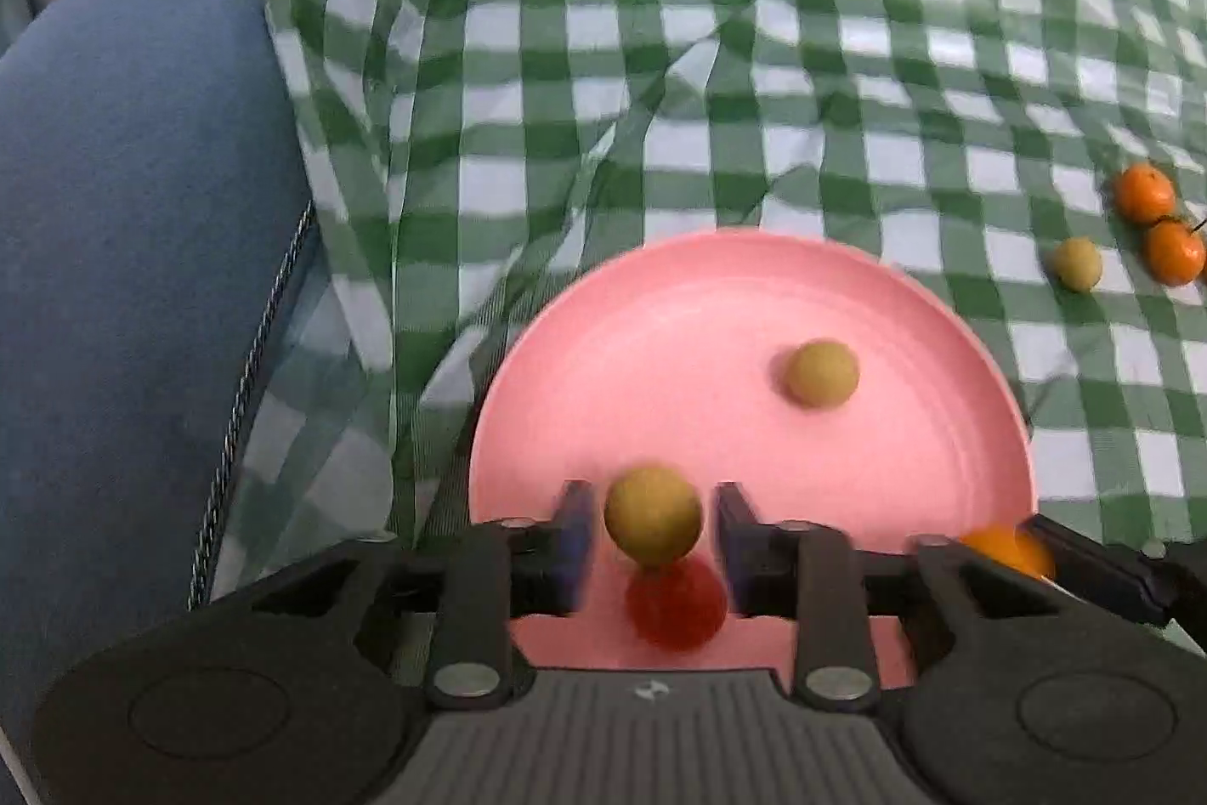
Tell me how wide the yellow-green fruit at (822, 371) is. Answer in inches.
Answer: 1.1
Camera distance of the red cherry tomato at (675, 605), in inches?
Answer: 7.0
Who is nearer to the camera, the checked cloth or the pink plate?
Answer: pink plate
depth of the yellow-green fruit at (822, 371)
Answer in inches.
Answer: 8.9
